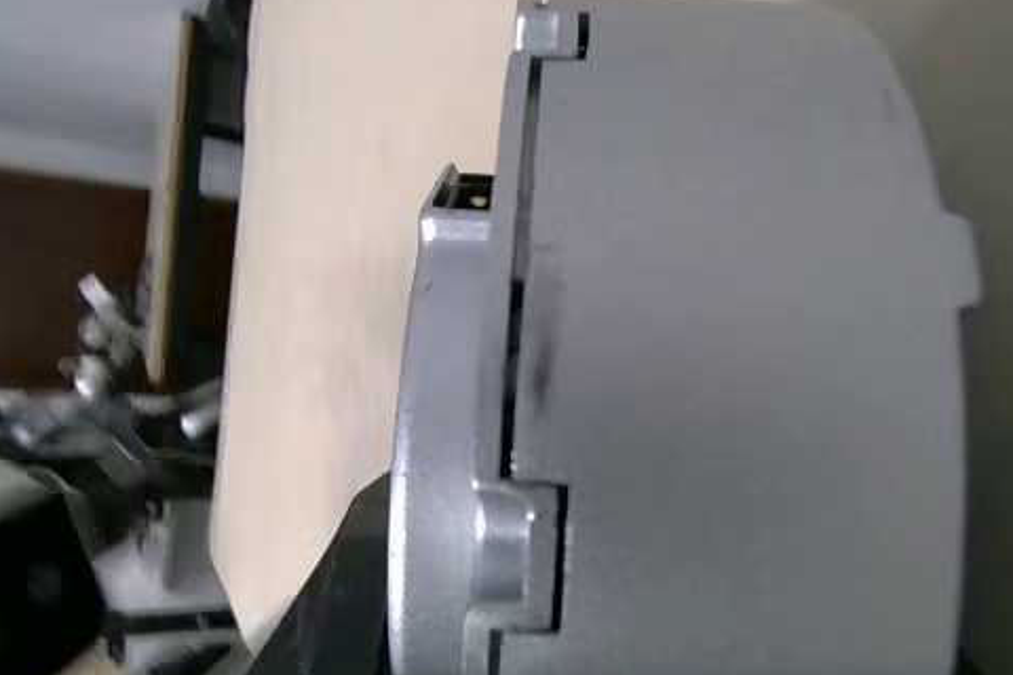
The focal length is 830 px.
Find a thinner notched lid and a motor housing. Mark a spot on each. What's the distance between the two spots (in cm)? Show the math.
Thinner notched lid: pixel (456, 401), depth ≈ 6.2 cm
Motor housing: pixel (733, 401), depth ≈ 5.6 cm
Difference in the image plane ≈ 1.9 cm
Depth difference = 6.2 − 5.6 = 0.6 cm
Straight-line distance = √(difference in the image plane² + depth difference²) = √(1.9² + 0.6²) = 2.0 cm
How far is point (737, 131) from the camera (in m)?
0.062
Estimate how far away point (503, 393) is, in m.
0.058
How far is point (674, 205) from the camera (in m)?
0.059
